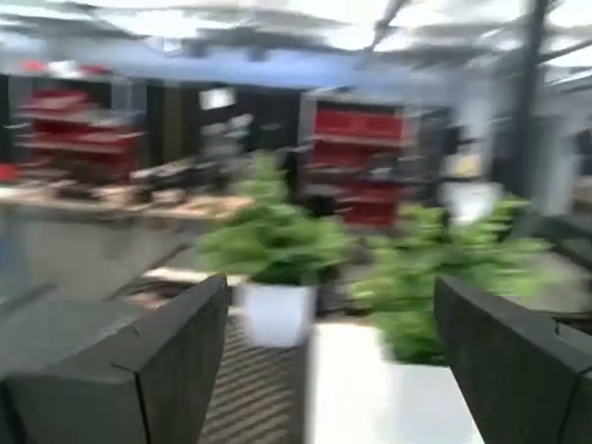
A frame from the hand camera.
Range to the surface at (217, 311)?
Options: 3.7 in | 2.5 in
3.7 in

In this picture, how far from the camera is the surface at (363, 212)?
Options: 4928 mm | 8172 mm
4928 mm

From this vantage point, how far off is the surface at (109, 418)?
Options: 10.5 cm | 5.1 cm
5.1 cm

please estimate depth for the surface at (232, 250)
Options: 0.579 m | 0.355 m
0.355 m

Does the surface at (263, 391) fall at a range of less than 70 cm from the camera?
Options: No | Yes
Yes

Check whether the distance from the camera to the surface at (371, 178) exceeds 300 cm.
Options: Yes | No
Yes

